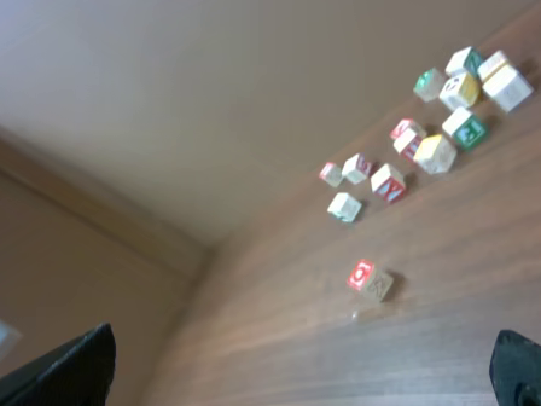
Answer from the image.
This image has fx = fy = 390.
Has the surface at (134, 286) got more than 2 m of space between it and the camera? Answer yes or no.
No.

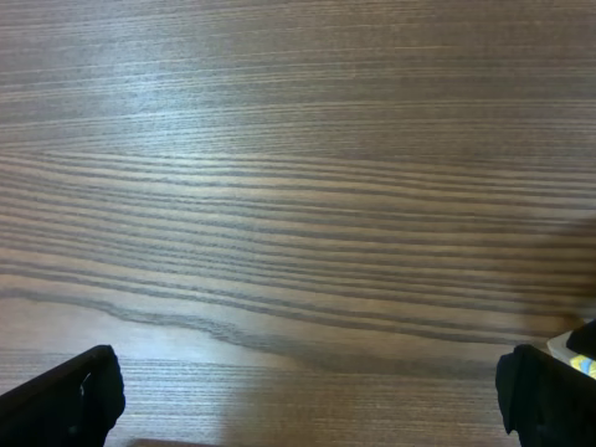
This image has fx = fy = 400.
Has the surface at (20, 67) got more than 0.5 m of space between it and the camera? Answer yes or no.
No.

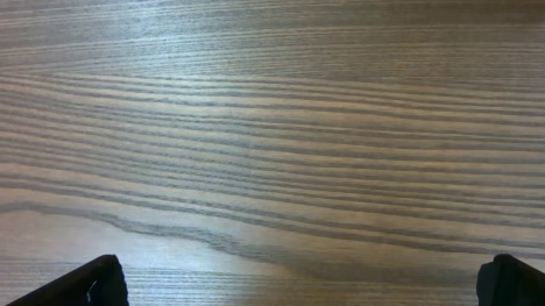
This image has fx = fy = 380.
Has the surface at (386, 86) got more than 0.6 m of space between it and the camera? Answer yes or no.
No.

